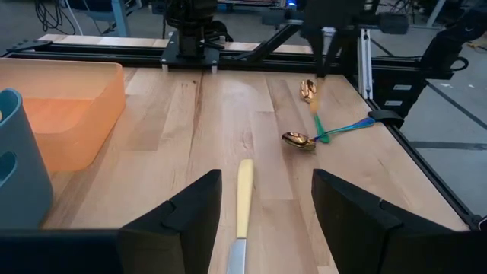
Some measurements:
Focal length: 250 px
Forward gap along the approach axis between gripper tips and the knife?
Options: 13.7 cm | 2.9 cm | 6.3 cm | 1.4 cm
13.7 cm
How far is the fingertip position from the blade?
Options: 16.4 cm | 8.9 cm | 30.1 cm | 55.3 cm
16.4 cm
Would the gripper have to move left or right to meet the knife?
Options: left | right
left
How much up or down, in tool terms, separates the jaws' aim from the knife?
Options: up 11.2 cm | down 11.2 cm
down 11.2 cm
